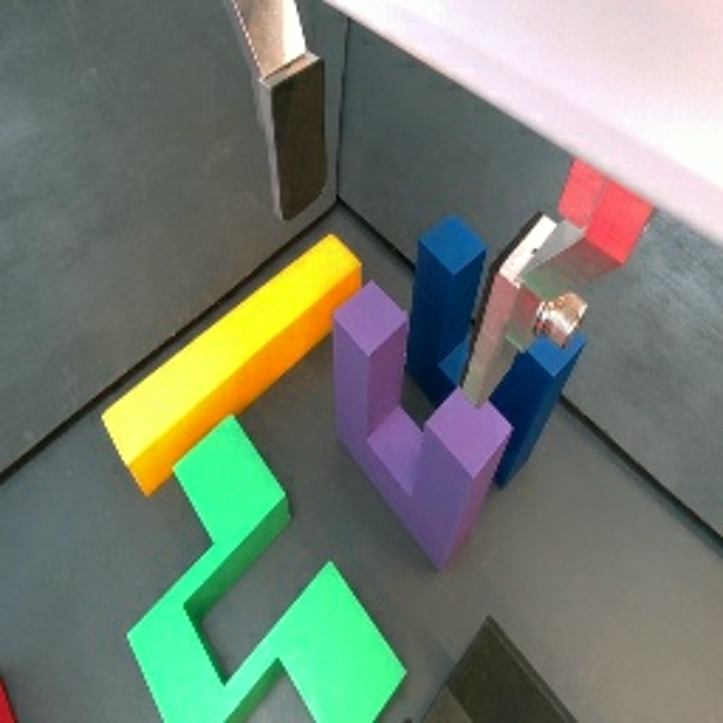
deeper of the yellow bar at [244, 354] and the surface at [379, 230] ... The surface at [379, 230].
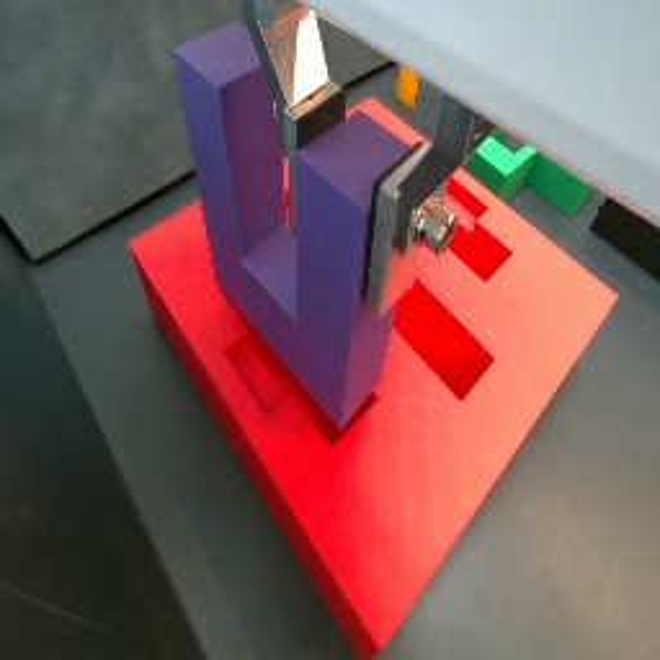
deeper of the surface at [135, 480] and the surface at [328, 204] ... The surface at [135, 480].
